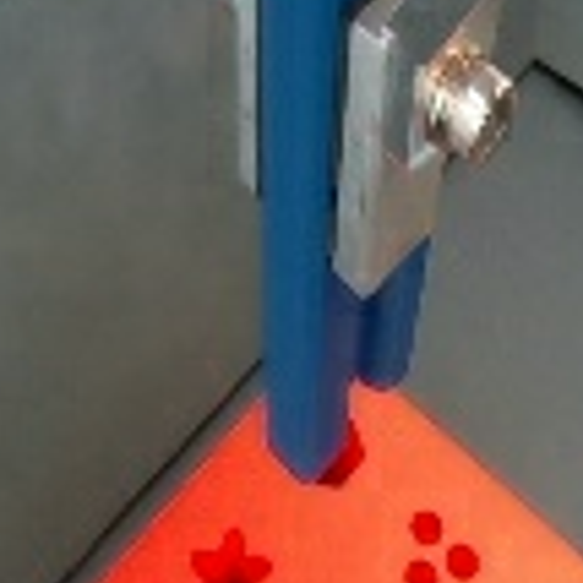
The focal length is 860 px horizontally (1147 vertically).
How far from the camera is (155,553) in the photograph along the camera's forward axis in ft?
1.286

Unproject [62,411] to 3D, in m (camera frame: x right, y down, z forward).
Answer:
(-0.118, 0.047, 0.436)

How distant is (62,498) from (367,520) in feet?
0.517

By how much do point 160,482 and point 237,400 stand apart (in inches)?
2.31

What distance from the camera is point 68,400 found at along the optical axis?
0.437 metres

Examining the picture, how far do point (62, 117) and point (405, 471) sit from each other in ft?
0.722

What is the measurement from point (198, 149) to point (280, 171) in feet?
1.161

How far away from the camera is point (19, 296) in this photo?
42.5 centimetres

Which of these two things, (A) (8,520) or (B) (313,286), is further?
(A) (8,520)

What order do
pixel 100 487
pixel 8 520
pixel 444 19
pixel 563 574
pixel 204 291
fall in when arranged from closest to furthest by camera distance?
pixel 444 19, pixel 563 574, pixel 8 520, pixel 100 487, pixel 204 291

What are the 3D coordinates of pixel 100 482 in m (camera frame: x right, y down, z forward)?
(-0.101, 0.076, 0.446)

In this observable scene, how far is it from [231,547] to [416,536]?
89 millimetres

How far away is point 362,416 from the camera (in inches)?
16.96

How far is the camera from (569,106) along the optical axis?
63.1 centimetres

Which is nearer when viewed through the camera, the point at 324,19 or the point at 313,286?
the point at 324,19

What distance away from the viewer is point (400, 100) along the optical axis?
113mm

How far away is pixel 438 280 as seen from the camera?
54.3 centimetres

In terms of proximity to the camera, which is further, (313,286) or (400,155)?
(313,286)

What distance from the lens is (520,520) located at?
400mm

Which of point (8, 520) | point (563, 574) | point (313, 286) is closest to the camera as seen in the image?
point (313, 286)

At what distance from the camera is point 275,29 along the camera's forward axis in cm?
12.5

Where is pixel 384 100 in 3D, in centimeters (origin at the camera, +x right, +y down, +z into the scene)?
(1.2, -1.9, 11.3)

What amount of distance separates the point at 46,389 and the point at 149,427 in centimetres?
6.0
